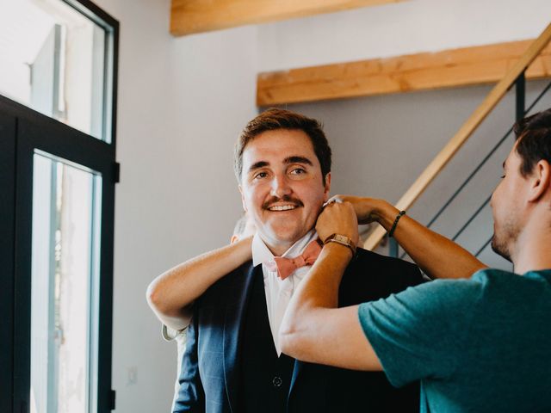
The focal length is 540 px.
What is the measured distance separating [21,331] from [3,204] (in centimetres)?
55

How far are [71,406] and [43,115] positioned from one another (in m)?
1.52

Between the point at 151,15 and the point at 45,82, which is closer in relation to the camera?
the point at 45,82

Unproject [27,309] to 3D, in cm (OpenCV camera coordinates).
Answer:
(-109, 45, 237)

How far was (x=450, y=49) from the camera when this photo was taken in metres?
4.49

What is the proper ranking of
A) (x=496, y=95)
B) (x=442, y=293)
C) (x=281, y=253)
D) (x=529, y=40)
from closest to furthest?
(x=442, y=293)
(x=281, y=253)
(x=496, y=95)
(x=529, y=40)

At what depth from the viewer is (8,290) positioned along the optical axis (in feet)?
7.43

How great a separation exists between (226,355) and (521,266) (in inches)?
28.1

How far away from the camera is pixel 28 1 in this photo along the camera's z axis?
2631 mm

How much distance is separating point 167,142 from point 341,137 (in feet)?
6.30

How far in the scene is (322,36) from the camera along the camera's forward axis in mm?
5012

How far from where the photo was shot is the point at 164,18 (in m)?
3.62

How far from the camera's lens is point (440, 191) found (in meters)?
4.68

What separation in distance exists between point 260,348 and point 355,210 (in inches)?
19.2

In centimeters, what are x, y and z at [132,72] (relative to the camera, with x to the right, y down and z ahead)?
(-86, -81, 326)

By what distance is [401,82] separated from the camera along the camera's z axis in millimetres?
4574

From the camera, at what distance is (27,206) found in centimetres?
238

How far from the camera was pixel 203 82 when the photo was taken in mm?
4199

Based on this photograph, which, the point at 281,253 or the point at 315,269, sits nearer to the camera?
the point at 315,269

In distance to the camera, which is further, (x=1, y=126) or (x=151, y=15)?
(x=151, y=15)

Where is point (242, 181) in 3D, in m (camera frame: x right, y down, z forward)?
(-0.10, -0.07, 1.56)

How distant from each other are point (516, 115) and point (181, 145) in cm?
218

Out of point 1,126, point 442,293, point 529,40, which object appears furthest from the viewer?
point 529,40
